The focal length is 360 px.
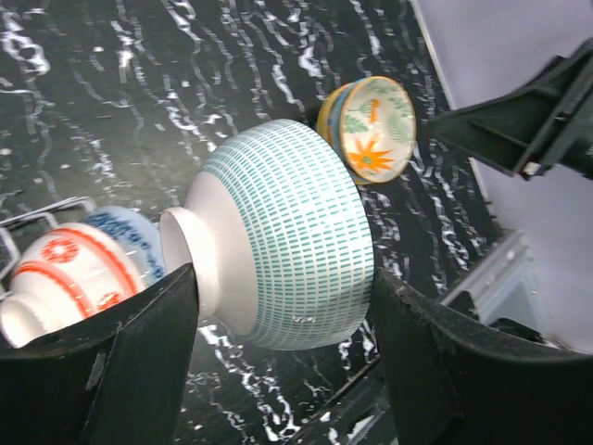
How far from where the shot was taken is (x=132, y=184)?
382 mm

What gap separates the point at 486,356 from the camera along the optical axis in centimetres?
6.2

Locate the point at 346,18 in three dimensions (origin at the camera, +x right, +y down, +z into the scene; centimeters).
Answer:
(8.0, -29.5, 51.5)

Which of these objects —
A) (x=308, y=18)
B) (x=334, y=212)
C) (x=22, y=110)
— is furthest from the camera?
(x=308, y=18)

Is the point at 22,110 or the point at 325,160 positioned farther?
the point at 22,110

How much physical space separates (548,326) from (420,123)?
0.526 metres

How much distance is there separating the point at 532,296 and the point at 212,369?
2.121 feet

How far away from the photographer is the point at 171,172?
0.401 m

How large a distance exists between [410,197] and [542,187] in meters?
0.260

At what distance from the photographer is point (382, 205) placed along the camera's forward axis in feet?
1.776

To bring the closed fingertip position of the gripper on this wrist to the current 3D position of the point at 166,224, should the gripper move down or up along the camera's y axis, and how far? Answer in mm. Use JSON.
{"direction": "up", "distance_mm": 19}

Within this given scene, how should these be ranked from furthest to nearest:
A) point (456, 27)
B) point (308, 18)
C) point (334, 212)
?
point (456, 27)
point (308, 18)
point (334, 212)

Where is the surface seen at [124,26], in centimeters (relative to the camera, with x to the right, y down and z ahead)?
(-17.5, -21.0, 38.0)

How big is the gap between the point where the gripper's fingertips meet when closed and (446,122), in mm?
220

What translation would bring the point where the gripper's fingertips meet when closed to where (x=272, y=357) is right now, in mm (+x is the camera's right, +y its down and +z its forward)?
(-19, 147, 306)

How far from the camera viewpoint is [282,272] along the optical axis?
13.2 centimetres

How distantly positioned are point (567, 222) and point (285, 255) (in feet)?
2.283

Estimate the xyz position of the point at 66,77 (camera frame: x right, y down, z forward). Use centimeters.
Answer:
(-22.1, -14.6, 35.5)

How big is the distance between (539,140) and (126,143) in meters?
0.377

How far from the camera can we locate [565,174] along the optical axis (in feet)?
1.935

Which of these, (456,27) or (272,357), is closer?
(272,357)

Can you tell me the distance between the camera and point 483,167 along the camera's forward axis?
0.648 m

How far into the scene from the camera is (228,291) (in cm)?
14.2

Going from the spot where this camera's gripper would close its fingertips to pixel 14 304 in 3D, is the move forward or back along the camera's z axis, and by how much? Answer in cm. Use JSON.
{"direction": "forward", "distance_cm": 8.8}

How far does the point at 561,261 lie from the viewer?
672mm

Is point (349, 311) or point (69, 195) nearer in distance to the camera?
point (349, 311)
